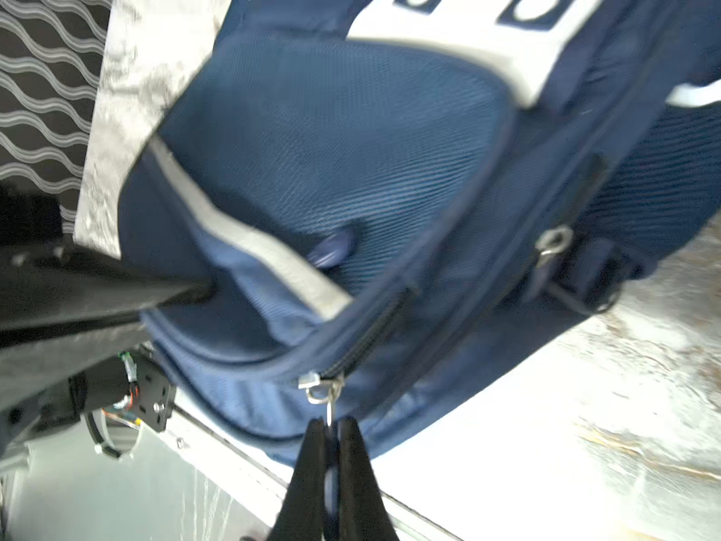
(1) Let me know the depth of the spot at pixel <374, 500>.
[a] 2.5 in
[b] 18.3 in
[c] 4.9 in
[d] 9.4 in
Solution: a
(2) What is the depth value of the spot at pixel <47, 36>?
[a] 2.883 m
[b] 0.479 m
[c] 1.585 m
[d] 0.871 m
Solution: b
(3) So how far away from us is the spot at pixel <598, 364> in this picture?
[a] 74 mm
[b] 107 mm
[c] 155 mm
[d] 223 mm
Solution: d
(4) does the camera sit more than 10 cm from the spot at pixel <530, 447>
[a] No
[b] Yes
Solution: b
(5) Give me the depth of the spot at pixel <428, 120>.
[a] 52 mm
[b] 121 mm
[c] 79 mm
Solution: b
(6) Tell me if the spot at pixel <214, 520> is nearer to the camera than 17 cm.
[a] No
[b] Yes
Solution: a
